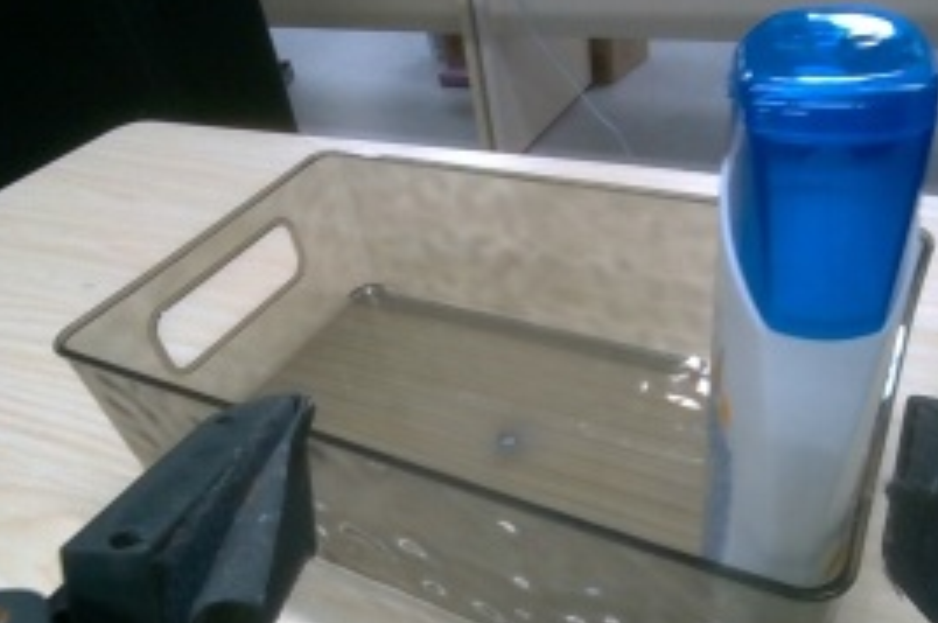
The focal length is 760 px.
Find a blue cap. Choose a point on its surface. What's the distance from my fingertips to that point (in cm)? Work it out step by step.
Where the fingertips would meet: at (587, 426), depth ≈ 11.2 cm
Blue cap: at (834, 82), depth ≈ 11.4 cm
Forward = object depth - fingertip depth = 11.4 - 11.2 = 0.2 cm
Right of the fingertips ≈ 3.8 cm
Down from the fingertips ≈ -5.2 cm
Total distance = √(forward² + right² + down²) = √(0.2² + 3.8² + (-5.2)²) = 6.4 cm
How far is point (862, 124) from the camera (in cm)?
11.3
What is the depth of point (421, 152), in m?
0.53
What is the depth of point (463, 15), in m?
1.56
